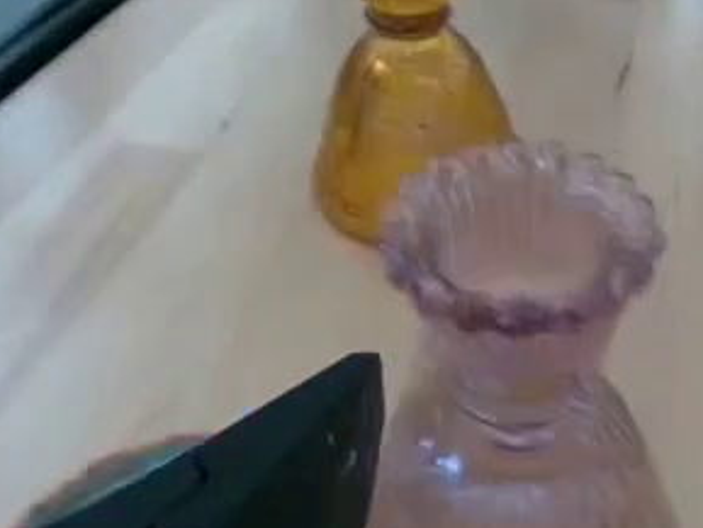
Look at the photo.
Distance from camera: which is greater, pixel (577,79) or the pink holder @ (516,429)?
pixel (577,79)

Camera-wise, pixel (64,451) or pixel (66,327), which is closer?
pixel (64,451)

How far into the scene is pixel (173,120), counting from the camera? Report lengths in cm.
30.5 centimetres

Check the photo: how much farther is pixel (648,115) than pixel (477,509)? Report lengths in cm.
14.6 centimetres

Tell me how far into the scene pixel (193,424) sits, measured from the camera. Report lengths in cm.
20.1 centimetres

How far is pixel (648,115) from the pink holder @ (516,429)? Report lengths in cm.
19.4 centimetres

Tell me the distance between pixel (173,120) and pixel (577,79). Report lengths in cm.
15.0 centimetres

